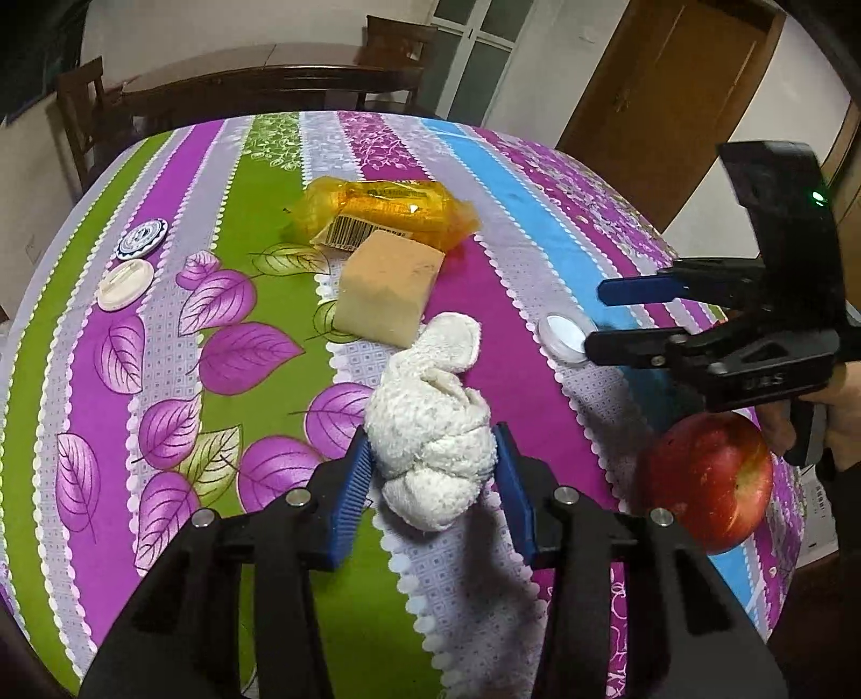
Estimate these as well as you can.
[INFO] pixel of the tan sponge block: 390,287
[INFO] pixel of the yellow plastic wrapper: 387,212
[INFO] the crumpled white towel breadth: 4 centimeters
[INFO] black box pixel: not found
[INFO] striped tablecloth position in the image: 268,242
